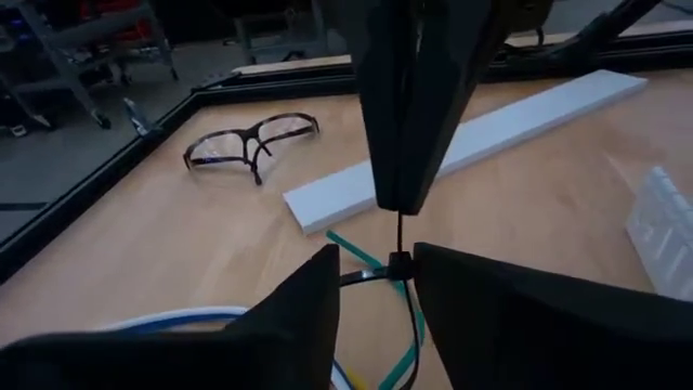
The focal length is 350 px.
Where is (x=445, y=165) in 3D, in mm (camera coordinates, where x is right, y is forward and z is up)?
(83, 299, 28)

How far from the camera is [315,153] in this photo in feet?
1.188

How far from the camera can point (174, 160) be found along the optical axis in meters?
0.394

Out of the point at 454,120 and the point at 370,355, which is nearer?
the point at 454,120

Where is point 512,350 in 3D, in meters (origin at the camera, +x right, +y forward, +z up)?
(0.030, 0.063, -0.027)

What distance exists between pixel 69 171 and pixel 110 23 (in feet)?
5.041

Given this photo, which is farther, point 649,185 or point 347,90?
point 347,90

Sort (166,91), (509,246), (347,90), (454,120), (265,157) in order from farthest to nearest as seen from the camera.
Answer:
(166,91)
(347,90)
(265,157)
(509,246)
(454,120)

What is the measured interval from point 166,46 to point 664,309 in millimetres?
4356

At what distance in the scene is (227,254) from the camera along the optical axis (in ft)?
0.857

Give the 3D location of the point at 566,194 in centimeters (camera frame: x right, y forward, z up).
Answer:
(16.3, 26.0, 0.3)

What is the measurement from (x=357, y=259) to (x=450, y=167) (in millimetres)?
123

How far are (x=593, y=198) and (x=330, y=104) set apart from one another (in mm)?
314

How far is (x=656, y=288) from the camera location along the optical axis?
7.52 inches

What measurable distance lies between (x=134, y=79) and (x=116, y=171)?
4103 millimetres

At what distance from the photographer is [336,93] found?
48.0cm

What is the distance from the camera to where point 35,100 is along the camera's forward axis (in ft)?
9.731

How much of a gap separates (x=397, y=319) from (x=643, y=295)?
0.157 m

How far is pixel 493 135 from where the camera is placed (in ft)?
1.074

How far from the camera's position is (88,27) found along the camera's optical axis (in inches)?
112.01

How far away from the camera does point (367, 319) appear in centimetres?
20.1

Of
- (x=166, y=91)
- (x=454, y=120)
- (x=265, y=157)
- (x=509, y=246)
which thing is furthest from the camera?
(x=166, y=91)

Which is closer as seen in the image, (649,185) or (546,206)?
(649,185)
